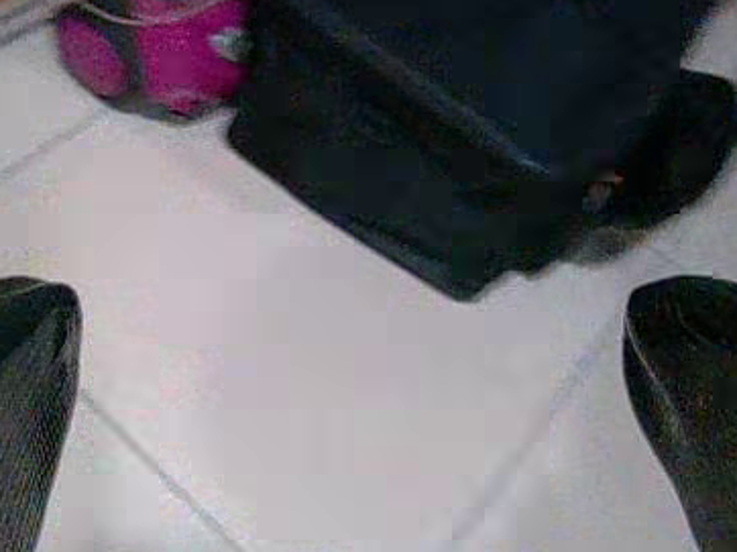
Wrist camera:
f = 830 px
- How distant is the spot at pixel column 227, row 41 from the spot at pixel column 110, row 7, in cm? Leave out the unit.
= 11.3
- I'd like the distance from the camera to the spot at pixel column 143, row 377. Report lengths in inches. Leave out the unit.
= 28.5
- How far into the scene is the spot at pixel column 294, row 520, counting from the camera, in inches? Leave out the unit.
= 27.7
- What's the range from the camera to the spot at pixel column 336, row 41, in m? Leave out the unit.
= 0.683
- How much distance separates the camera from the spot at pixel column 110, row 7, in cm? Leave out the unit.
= 73.3
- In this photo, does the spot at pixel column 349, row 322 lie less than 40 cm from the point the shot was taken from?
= no
